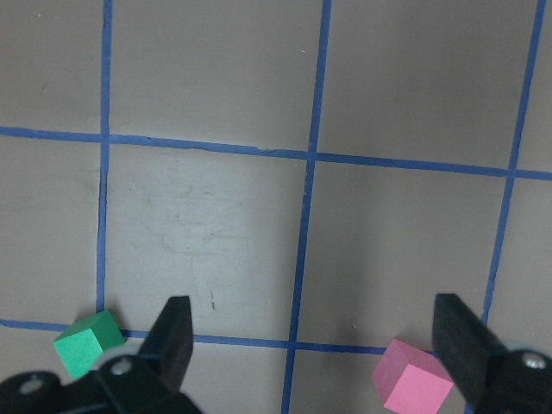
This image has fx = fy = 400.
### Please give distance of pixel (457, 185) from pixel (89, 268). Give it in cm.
approx 45.3 cm

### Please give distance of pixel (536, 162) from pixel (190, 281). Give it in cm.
approx 43.8 cm

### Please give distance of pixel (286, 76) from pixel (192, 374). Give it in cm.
approx 38.4 cm

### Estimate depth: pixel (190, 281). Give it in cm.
49.1 cm, roughly.

